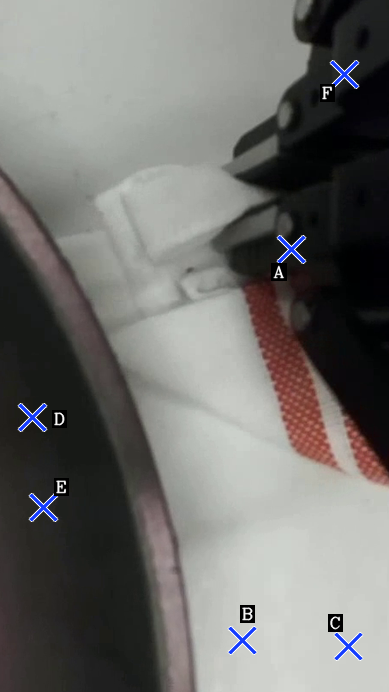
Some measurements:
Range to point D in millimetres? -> 143 millimetres
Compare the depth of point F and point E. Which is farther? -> point E
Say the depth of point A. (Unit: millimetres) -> 129 millimetres
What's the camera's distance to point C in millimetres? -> 170 millimetres
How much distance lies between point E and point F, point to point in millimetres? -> 111 millimetres
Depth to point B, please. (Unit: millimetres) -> 166 millimetres
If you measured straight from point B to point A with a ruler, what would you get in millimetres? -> 103 millimetres
